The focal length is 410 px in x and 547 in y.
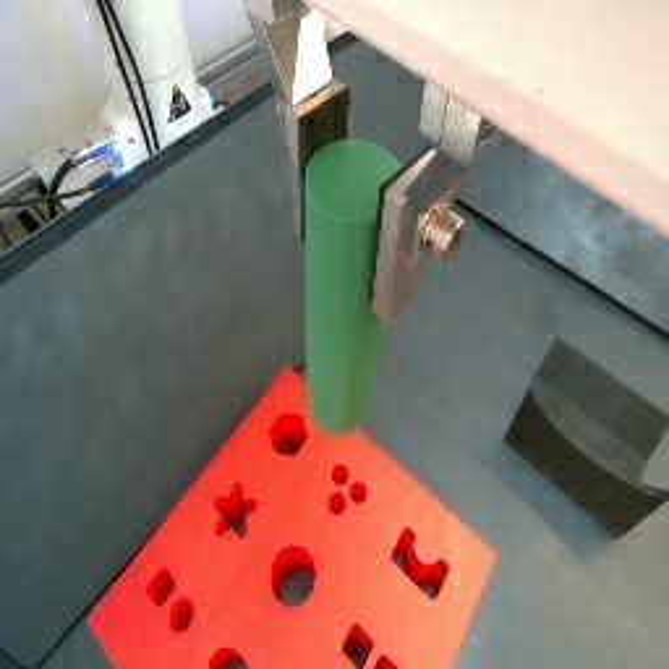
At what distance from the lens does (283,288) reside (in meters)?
0.462

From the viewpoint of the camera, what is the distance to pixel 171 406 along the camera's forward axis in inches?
15.58

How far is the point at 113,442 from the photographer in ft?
1.206

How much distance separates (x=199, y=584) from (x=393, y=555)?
0.162 metres

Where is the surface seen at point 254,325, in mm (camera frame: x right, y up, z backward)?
(-77, 10, -443)

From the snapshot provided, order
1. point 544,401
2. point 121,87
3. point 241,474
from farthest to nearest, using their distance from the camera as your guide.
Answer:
1. point 121,87
2. point 544,401
3. point 241,474

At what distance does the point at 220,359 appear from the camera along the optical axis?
1.388ft

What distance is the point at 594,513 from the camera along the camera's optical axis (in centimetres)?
38.7

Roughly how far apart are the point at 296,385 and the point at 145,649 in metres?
0.204

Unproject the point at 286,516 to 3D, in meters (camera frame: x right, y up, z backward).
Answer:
(-0.034, -0.114, -0.347)

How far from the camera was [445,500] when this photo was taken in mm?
403

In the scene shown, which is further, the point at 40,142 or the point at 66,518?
the point at 40,142

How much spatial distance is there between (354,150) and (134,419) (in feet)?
1.054

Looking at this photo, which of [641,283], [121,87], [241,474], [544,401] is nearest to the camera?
[241,474]

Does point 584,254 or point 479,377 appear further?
point 584,254

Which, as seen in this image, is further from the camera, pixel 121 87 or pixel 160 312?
pixel 121 87

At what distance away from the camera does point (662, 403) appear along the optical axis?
1.478ft

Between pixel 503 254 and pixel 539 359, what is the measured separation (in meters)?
0.135

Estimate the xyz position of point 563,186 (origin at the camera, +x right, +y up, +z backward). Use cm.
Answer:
(31.5, 15.1, -54.0)

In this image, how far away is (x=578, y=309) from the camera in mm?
517

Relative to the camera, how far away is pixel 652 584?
36.4cm

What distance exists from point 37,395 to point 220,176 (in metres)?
0.224

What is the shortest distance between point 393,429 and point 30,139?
2.591 feet
